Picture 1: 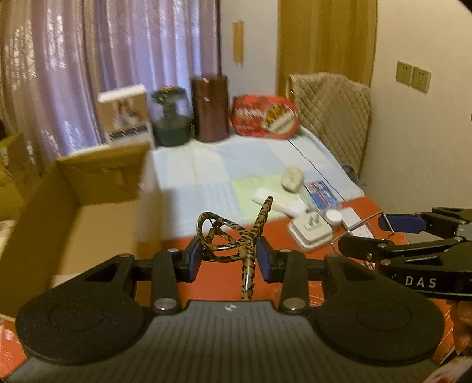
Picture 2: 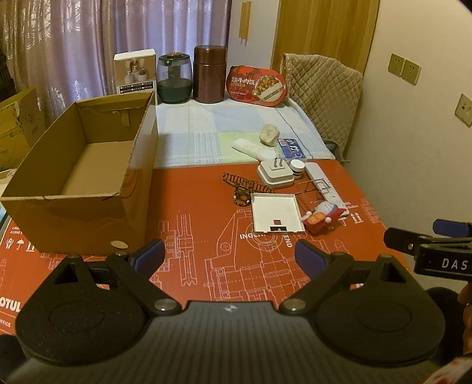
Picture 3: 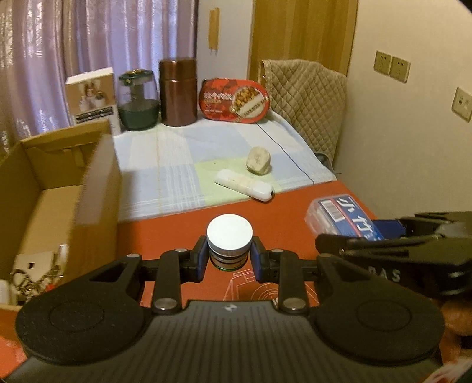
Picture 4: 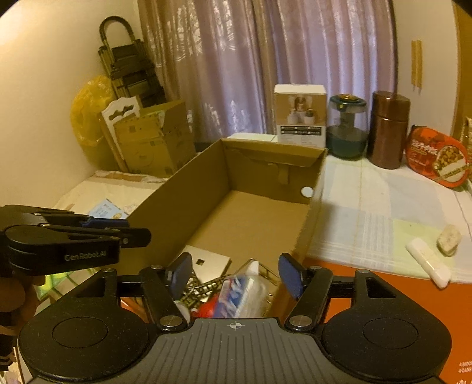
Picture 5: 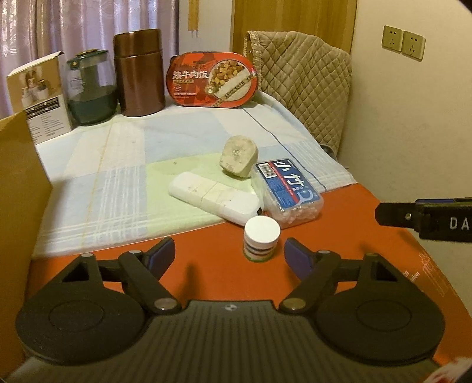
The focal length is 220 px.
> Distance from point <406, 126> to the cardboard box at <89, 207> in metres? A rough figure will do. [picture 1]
1.09 metres
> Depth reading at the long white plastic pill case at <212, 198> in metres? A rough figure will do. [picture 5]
0.23 metres
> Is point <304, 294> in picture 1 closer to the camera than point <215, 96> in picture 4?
Yep
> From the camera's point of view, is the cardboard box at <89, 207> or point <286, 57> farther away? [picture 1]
Point <286, 57>
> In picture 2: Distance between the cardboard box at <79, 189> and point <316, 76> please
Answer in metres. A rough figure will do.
0.87 metres
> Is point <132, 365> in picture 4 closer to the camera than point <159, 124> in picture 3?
Yep
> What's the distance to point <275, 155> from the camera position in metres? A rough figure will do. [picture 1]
0.58 metres
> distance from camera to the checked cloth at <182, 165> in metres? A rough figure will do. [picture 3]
0.45 metres
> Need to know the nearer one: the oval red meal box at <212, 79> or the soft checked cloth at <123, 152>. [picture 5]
The soft checked cloth
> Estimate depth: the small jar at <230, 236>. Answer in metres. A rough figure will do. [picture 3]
0.14 metres
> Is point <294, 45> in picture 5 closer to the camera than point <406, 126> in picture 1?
Yep
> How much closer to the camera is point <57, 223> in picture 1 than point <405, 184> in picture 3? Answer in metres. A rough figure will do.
0.36 metres
